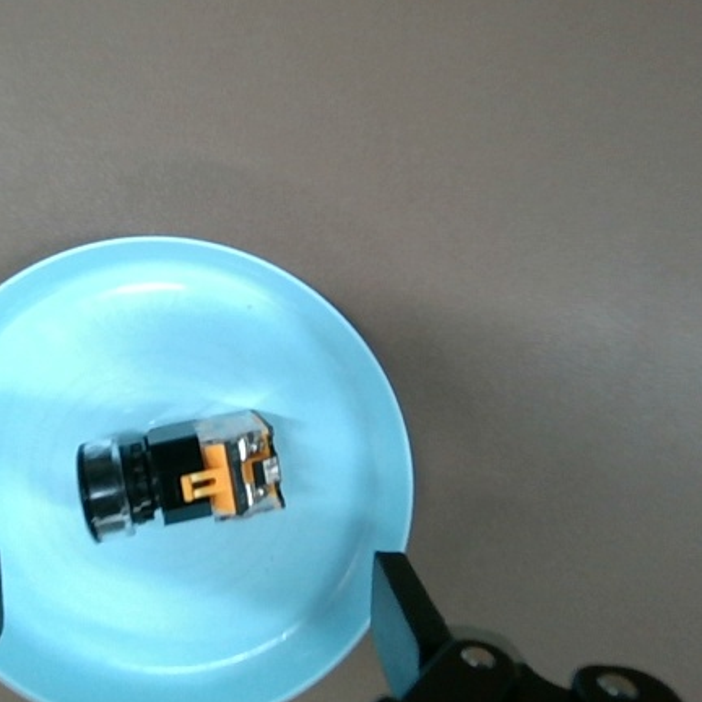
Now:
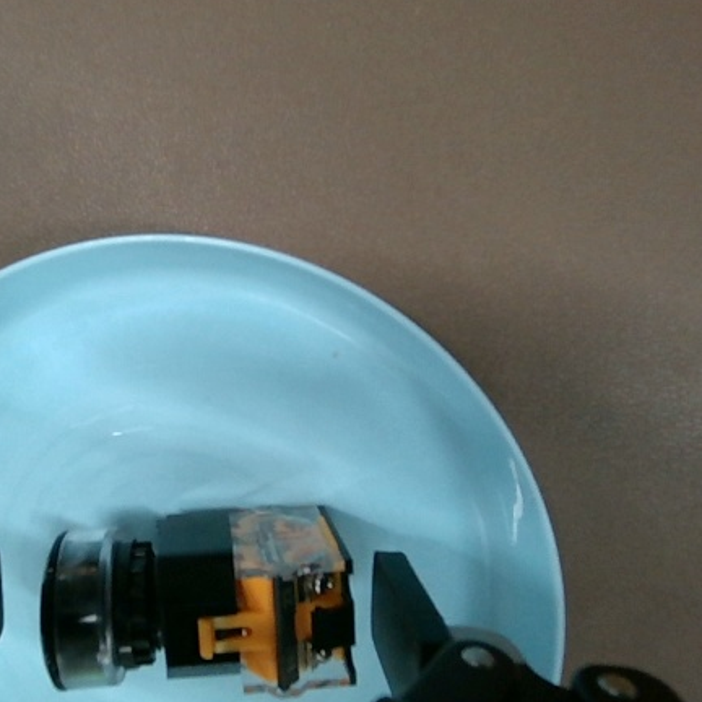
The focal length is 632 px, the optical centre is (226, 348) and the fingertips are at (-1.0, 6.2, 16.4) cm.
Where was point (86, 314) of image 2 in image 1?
[76, 300]
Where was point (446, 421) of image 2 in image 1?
[329, 346]
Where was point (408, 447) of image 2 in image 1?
[306, 366]
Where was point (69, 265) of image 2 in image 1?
[60, 267]
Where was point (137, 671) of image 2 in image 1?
[145, 525]
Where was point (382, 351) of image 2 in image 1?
[282, 301]
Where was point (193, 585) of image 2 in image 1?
[175, 458]
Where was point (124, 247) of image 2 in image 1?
[97, 250]
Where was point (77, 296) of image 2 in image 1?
[69, 287]
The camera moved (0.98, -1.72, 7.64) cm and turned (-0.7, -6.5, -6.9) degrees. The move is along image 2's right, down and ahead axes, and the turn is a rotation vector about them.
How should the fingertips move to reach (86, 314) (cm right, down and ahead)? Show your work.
In image 1: (76, 300)
Lens distortion: small
Corrected for the turn = (76, 300) rotated by (0.7, 6.5, 6.9) degrees = (157, 280)
Disparity in x = 157 − 86 = 71 px
Pixels from centre = 157 − 226 = -69 px
Depth = (focal length × move right − pixels from centre × move ahead) ÷ disparity = (632 × 0.98 − (-69) × 7.64) ÷ 71 = (619.36 − (-527.16)) ÷ 71 = 1146.52 ÷ 71 = 16.1 cm
Right of the camera = (x − centre x) × depth ÷ focal length = (86 − 226) × 16.1 ÷ 632 = -3.6 cm
Down from the camera = (y − centre y) × depth ÷ focal length = (314 − 348) × 16.1 ÷ 632 = -0.9 cm
From the fingertips = (right, down, depth) − fingertips = (-3.6, -0.9, 16.1) − (-1.0, 6.2, 16.4) = (-2.6, -7.1, -0.3) cm
Would the fingertips close on that exact spot? no
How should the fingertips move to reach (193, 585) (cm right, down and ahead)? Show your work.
In image 1: (175, 458)
Lens distortion: small
Corrected for the turn = (175, 458) rotated by (0.7, 6.5, 6.9) degrees = (234, 447)
Disparity in y = 447 − 585 = -138 px
Pixels from centre = 447 − 348 = 99 px
Depth = (focal length × move down − pixels from centre × move ahead) ÷ disparity = (632 × (-1.72) − 99 × 7.64) ÷ (-138) = (-1087.04 − 756.36) ÷ (-138) = -1843.4 ÷ (-138) = 13.4 cm
Right of the camera = (x − centre x) × depth ÷ focal length = (193 − 226) × 13.4 ÷ 632 = -0.7 cm
Down from the camera = (y − centre y) × depth ÷ focal length = (585 − 348) × 13.4 ÷ 632 = 5.0 cm
From the fingertips = (right, down, depth) − fingertips = (-0.7, 5.0, 13.4) − (-1.0, 6.2, 16.4) = (0.3, -1.2, -3.0) cm
Would the fingertips close on that exact spot? maybe
